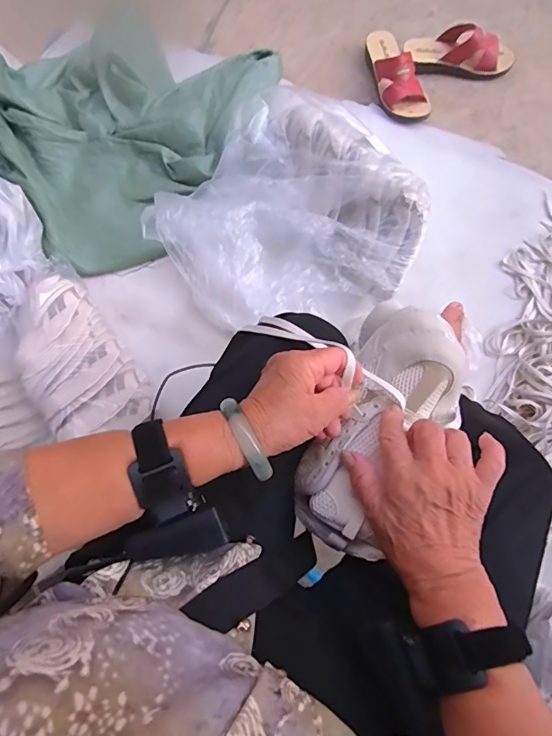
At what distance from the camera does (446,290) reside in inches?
34.08

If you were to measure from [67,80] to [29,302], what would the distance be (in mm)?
564

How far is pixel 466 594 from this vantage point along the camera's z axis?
0.293 meters

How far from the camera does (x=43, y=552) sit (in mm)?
280

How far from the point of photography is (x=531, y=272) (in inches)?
33.54

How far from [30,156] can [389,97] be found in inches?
30.08

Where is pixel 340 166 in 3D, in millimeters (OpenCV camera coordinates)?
(110, -343, 760)

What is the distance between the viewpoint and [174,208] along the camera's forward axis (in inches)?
27.50

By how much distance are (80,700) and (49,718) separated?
0.013 meters

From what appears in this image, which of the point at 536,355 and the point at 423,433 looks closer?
the point at 423,433

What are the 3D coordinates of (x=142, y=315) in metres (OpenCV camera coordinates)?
(-0.264, -0.105, 0.886)

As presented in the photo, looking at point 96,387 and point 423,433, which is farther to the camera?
point 96,387

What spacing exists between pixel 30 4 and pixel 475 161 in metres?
1.155

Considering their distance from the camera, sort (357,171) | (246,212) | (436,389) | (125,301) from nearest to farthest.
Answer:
(436,389) < (246,212) < (357,171) < (125,301)

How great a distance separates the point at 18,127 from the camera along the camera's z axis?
94.4cm

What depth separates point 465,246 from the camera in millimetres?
889

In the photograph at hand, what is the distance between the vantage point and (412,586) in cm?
31.1

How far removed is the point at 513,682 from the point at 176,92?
1.087m

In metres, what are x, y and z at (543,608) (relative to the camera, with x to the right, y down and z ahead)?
(0.355, 0.319, 0.593)

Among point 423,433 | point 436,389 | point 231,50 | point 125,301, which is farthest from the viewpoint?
point 231,50

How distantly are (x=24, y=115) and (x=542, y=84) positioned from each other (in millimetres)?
1094

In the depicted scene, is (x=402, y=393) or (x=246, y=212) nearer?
(x=402, y=393)

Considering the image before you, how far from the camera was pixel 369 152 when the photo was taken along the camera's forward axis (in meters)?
0.767
